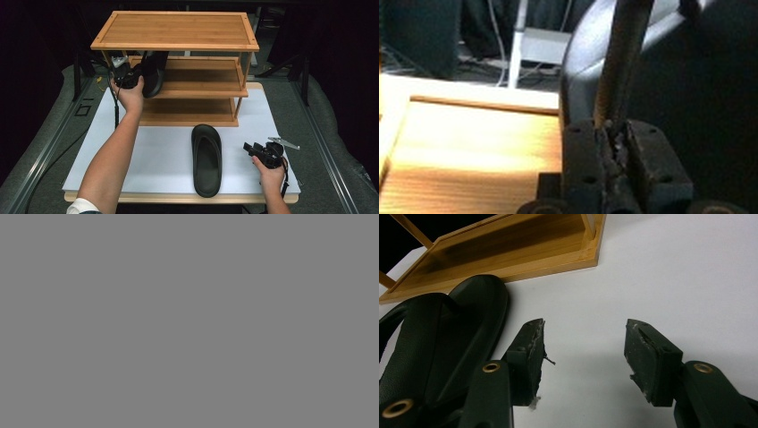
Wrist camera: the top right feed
**Please report the distance between the lens and the shelf board at (456,180).**
17.1 centimetres

**How far apart, point to point, are the spot at pixel (526,73) and the shelf board at (456,180)?**
199.2 centimetres

**Please tell me the depth of the spot at pixel (420,196) as seen from the camera.**
15.9 centimetres

**Give the depth of the spot at pixel (499,55) relative to the camera.**
207.2 centimetres

**Tell me the distance between the camera and the spot at pixel (526,73).**
214.4 centimetres

**How much distance lies between the spot at pixel (678,198) and the spot at pixel (420,196), point to point?**
11.8 centimetres

**Verify: the spot at pixel (421,104) has smaller depth from the camera than the spot at pixel (678,198). Yes or no?**
no

